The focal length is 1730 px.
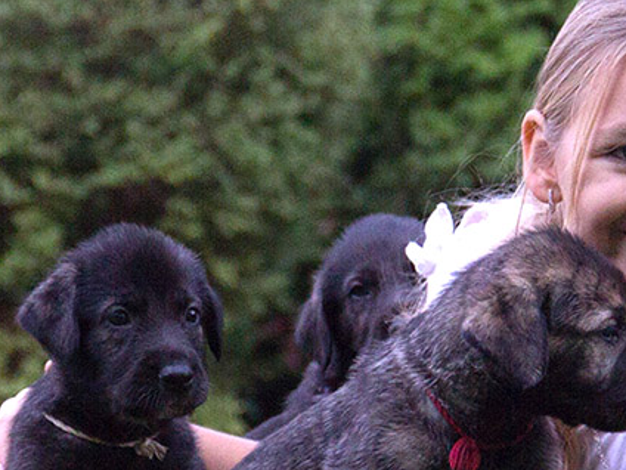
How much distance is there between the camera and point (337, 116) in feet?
28.7

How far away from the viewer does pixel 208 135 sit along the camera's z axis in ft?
27.5

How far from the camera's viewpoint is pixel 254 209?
8.40m

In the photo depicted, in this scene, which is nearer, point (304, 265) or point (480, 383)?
point (480, 383)

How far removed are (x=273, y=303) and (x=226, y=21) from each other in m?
1.49

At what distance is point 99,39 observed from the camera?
8375 millimetres

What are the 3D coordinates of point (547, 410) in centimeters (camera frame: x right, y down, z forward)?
(49, 36, 357)

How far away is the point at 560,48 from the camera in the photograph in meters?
4.23

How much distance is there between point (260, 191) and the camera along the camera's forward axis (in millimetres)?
8473

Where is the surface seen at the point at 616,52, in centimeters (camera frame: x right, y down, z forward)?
(69, -41, 392)

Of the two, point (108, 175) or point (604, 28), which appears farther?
point (108, 175)

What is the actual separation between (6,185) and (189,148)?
88cm

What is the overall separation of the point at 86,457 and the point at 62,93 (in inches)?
180

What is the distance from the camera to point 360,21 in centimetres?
876

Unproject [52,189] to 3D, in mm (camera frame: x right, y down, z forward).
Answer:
(-1234, -213, 8201)

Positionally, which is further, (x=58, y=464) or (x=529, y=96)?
(x=529, y=96)

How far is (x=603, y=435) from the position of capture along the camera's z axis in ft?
13.6

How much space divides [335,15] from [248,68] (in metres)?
0.51

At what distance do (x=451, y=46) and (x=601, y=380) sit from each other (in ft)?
18.1

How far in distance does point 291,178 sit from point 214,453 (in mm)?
3824

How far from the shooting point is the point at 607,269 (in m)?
3.63
